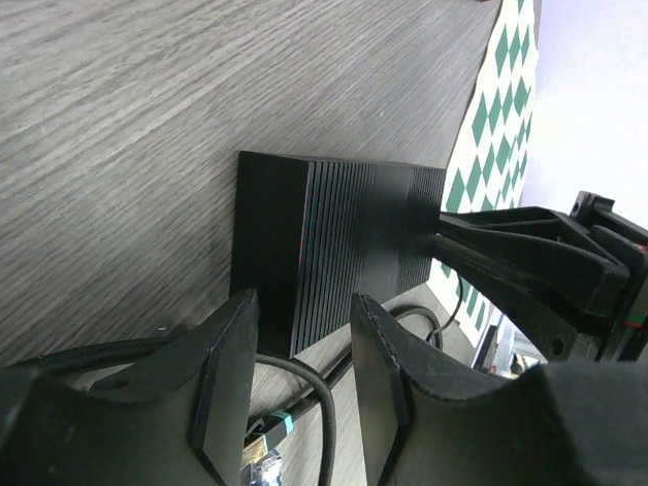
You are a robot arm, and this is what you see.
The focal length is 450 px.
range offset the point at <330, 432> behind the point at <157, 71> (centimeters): 10.9
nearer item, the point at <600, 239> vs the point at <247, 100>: point at <247, 100>
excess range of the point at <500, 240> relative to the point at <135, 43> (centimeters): 12.2
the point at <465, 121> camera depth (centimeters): 35.2
